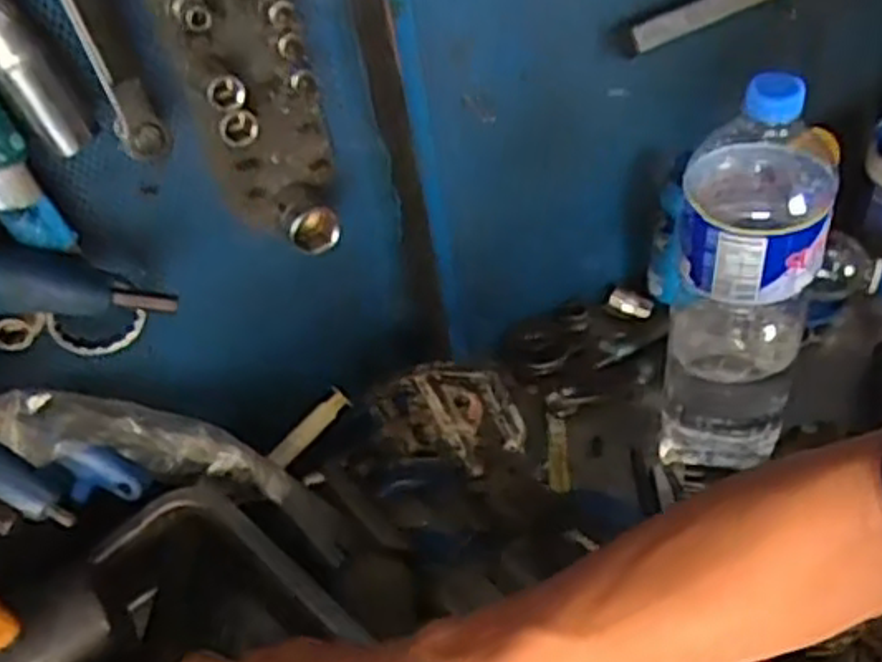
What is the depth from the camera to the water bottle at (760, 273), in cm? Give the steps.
Opposite edges: (775, 72), (720, 472)
True size across the view ≈ 27.0 cm
Size in the image = √((775 - 720)² + (472 - 72)²) = 404 px
Focal length ≈ 940 px
Distance = focal length · true size / size in the image = 940 · 27.0 / 404 = 62.8 cm
